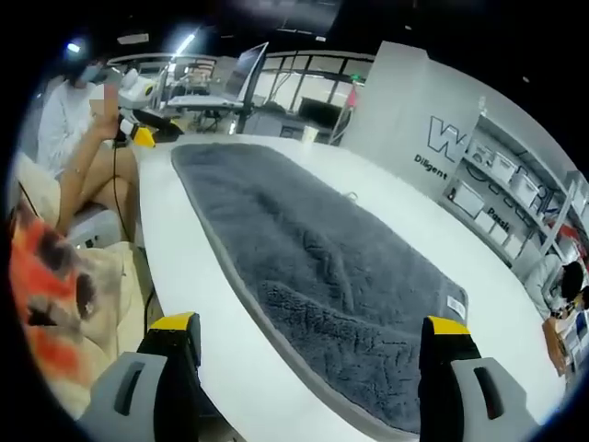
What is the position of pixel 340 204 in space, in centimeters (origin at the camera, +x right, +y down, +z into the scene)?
(7.3, -5.0, 39.3)

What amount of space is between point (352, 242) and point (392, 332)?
155 millimetres

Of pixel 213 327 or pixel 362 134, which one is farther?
pixel 362 134

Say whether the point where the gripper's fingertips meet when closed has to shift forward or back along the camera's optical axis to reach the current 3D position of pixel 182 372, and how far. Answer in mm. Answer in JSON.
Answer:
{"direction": "back", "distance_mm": 79}

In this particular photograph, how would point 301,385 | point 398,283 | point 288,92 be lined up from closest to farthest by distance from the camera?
point 301,385 → point 398,283 → point 288,92

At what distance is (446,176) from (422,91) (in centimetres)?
122.6

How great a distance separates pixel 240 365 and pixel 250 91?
34.58 inches

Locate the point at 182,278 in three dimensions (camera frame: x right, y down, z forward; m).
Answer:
(-0.121, 0.049, 0.161)

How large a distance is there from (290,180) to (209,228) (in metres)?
0.233

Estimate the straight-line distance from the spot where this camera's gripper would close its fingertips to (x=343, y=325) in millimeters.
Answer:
51

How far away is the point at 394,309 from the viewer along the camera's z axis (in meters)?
0.203

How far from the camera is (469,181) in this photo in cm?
177.5

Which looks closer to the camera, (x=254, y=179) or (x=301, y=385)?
(x=301, y=385)

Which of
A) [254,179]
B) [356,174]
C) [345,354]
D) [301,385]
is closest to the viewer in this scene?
[301,385]

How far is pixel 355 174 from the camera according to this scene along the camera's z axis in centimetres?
68.7

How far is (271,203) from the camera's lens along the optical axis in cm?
30.7

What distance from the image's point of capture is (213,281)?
0.175 metres

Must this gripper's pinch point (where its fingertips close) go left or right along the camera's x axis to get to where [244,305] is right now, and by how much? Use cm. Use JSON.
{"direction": "left", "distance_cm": 6.8}

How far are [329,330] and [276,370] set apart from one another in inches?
2.35

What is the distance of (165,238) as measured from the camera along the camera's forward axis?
189 millimetres

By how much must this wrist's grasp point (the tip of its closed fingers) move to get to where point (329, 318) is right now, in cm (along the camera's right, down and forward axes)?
(1.1, 2.6, 3.7)

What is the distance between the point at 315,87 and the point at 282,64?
1.412 m

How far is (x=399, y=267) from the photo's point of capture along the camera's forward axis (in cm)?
27.9

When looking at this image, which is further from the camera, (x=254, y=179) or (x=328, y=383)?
(x=254, y=179)

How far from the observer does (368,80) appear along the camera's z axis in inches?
84.44

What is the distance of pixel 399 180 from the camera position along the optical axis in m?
0.943

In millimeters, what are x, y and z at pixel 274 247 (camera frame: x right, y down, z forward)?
(-37, 22, 234)
